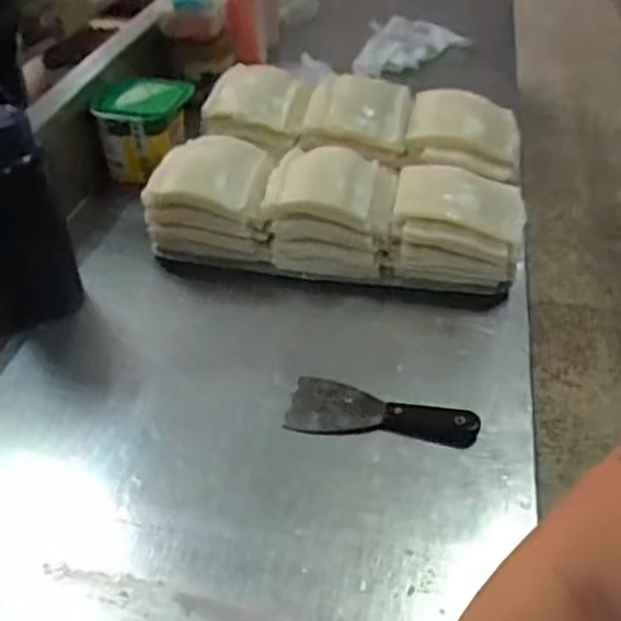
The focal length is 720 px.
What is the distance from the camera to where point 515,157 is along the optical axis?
1.070 metres

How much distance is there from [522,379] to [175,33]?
2.831 feet

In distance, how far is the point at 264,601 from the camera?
60.9cm

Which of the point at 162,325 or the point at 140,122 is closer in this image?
the point at 162,325

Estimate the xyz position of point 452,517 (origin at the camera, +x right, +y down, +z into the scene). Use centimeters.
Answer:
(13.5, 19.5, 67.9)

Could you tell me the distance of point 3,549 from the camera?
0.666 m

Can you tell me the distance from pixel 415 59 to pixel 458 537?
111.7 cm

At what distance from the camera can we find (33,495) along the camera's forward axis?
713 mm

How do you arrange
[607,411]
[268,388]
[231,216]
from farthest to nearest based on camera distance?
1. [607,411]
2. [231,216]
3. [268,388]

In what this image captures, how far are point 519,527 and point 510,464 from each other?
71 mm

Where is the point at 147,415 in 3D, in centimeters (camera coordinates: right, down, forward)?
(-17.4, 11.2, 77.8)

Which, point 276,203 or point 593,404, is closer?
point 276,203

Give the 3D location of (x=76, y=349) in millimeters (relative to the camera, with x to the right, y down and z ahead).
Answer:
(-267, 45, 832)

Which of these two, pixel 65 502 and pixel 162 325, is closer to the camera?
pixel 65 502

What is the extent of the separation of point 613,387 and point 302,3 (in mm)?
1270

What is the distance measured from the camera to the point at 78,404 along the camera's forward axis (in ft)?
2.592

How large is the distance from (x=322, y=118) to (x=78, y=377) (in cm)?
51.2

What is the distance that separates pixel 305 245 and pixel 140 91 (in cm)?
35.2

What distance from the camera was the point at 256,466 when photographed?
2.365 ft

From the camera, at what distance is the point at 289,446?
0.741 meters

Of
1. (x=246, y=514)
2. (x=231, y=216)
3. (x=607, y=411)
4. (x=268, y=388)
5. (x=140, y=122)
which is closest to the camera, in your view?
(x=246, y=514)

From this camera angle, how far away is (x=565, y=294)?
222.9 cm

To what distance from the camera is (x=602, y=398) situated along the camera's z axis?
6.157ft
